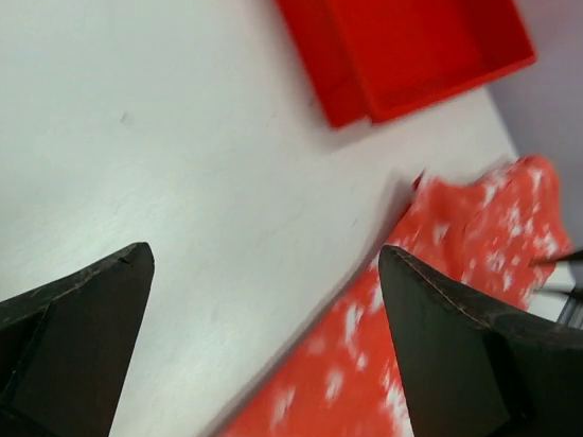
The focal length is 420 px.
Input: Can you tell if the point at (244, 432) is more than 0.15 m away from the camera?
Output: yes
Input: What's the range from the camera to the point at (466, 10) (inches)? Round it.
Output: about 27 in
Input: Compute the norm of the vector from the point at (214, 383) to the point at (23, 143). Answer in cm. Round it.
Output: about 23 cm
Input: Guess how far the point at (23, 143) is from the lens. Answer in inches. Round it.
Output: about 11 in
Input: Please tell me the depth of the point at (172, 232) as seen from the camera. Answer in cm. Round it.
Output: about 34 cm
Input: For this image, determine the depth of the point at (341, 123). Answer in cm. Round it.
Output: about 43 cm
